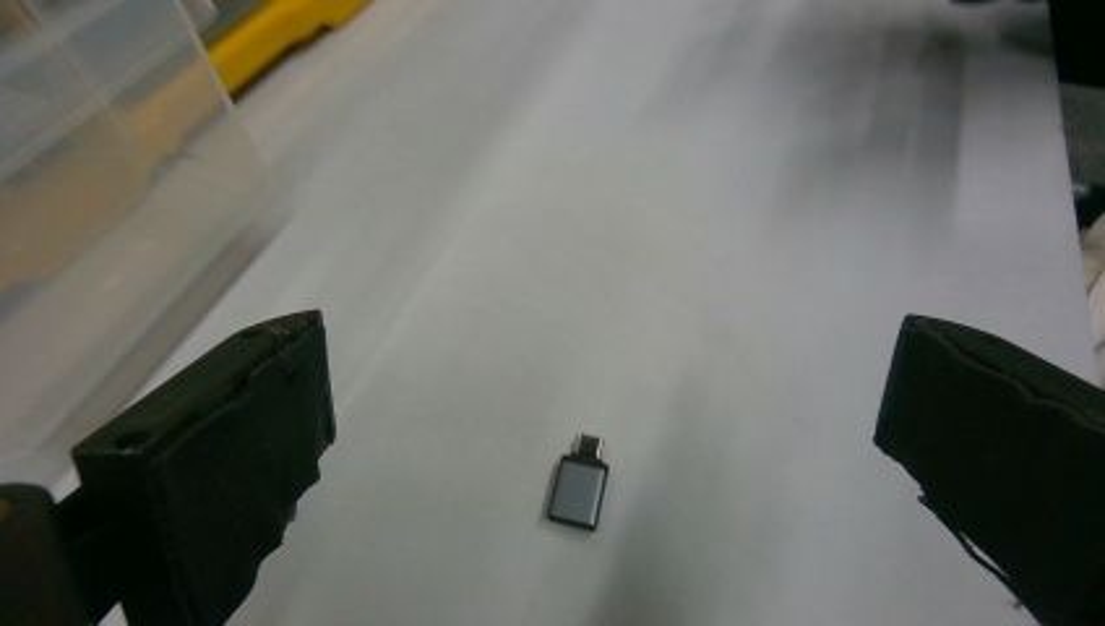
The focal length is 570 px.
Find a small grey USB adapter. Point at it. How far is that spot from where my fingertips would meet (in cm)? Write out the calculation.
Where the fingertips would meet: pixel (600, 351), depth: about 11.4 cm
Small grey USB adapter: pixel (582, 470), depth: about 16.3 cm
Forward = object depth - fingertip depth = 16.3 - 11.4 = 4.9 cm
Right of the fingertips: about -0.1 cm
Down from the fingertips: about 3.8 cm
Straight-line distance = sqrt(forward^2 + right^2 + down^2) = sqrt(4.9^2 + (-0.1)^2 + 3.8^2) = 6.2 cm
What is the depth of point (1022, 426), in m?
0.066
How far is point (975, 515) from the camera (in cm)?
7.2
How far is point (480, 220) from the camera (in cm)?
22.8
